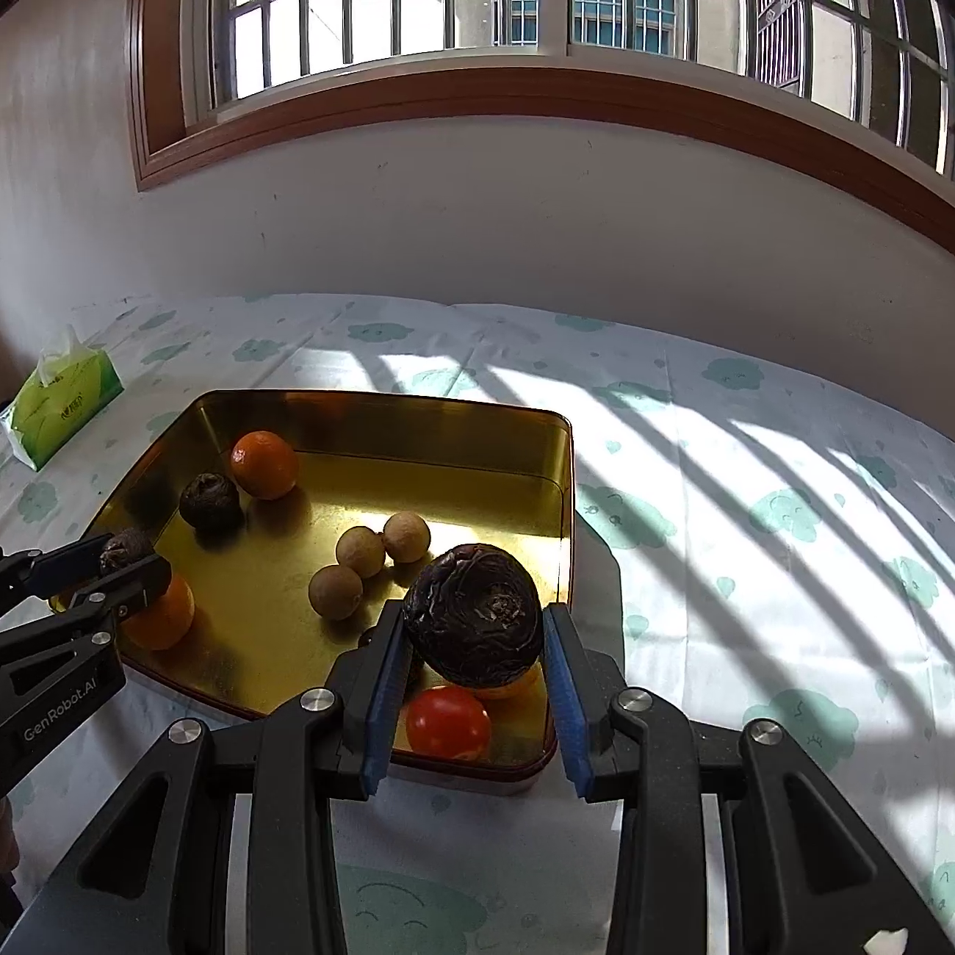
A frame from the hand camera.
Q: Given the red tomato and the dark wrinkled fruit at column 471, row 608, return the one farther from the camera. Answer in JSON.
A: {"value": "red tomato"}
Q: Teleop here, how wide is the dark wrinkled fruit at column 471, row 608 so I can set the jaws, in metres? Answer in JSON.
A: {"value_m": 0.034}
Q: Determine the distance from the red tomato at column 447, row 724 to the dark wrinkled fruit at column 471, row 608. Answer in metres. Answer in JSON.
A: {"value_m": 0.062}
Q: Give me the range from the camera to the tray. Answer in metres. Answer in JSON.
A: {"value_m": 0.267}
